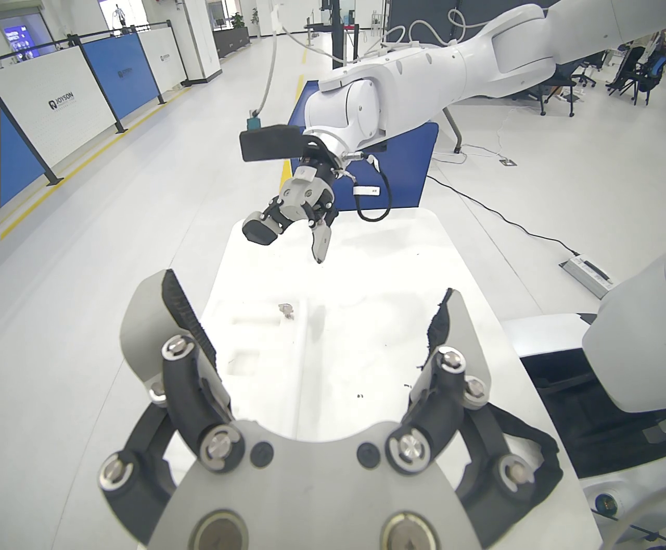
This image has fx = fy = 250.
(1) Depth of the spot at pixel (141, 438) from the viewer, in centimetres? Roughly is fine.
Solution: The camera is 7 cm from the spot at pixel (141, 438).
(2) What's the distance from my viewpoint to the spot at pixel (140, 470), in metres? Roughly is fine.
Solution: The spot at pixel (140, 470) sits about 0.06 m away.
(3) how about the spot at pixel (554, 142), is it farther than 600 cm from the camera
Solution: no
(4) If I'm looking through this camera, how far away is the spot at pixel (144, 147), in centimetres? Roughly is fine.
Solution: Roughly 285 cm.
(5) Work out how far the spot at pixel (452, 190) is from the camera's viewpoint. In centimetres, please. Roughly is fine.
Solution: Around 196 cm.
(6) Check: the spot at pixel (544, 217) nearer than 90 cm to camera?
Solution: no
